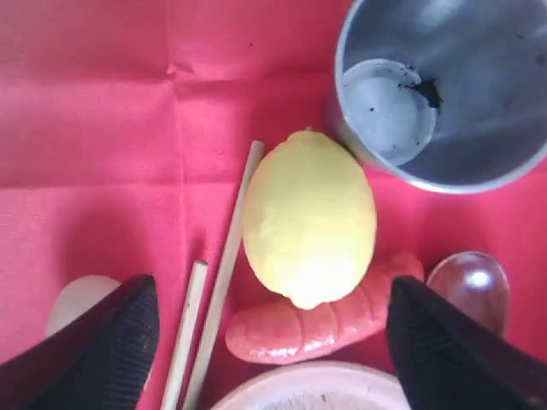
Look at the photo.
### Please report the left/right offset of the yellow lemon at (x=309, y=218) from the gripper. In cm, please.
Right: 1.3 cm.

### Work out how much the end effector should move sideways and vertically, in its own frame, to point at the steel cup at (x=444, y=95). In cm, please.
Right: 8.1 cm and up: 4.5 cm.

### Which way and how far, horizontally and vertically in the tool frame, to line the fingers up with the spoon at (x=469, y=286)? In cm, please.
Right: 9.5 cm and down: 4.3 cm.

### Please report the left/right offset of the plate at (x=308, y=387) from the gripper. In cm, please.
Right: 1.5 cm.

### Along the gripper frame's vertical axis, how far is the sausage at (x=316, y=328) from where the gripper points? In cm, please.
Down: 4.6 cm.

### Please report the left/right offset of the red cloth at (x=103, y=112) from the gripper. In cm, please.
Left: 8.0 cm.

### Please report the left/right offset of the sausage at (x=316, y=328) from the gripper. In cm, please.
Right: 1.8 cm.

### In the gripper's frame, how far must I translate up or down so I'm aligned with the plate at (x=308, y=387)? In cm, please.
Down: 7.9 cm.

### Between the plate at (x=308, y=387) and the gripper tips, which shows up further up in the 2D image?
The gripper tips.

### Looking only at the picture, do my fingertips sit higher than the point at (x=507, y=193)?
No.

